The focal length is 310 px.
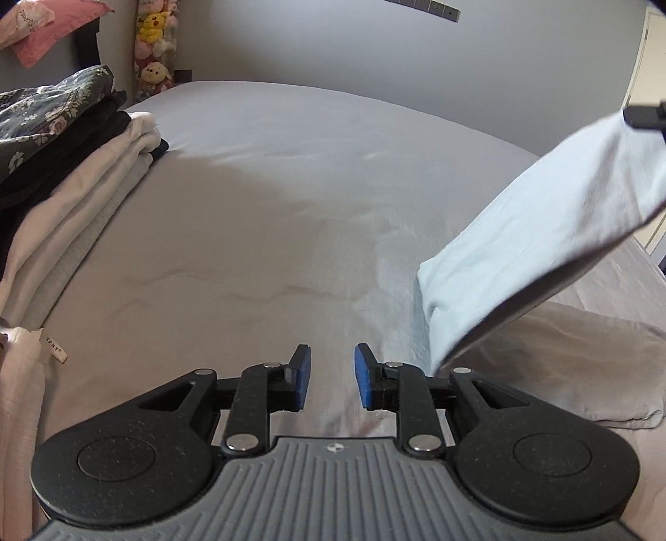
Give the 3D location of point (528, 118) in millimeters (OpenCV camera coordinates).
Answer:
(1227, -997, 1523)

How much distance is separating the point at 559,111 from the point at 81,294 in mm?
2372

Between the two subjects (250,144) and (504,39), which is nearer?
(250,144)

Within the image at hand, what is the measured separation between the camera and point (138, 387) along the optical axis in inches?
7.57

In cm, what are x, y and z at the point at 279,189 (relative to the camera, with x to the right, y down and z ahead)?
(-7.7, -11.7, 40.9)

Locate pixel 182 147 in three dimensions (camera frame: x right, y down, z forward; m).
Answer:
(-0.266, -0.219, 0.460)

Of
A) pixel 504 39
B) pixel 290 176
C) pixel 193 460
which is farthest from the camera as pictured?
pixel 504 39

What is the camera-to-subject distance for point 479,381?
0.283 ft

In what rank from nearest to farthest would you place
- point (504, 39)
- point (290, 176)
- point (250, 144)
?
point (290, 176) → point (250, 144) → point (504, 39)

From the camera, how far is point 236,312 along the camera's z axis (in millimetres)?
261

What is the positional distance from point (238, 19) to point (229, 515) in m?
2.002

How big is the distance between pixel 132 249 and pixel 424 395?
1.066 feet

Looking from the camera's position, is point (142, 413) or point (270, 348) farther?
point (270, 348)

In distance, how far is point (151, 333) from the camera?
0.227 meters

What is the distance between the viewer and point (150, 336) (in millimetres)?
225

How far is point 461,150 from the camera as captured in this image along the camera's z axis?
0.721 metres

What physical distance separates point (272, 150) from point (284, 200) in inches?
6.37

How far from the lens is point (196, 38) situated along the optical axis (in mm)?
1317

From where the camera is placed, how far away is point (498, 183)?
2.013 feet

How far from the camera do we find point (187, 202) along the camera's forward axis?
0.356 metres

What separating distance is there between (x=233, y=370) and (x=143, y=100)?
1.922 meters

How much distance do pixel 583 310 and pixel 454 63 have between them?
1653mm

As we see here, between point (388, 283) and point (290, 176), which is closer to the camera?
point (388, 283)
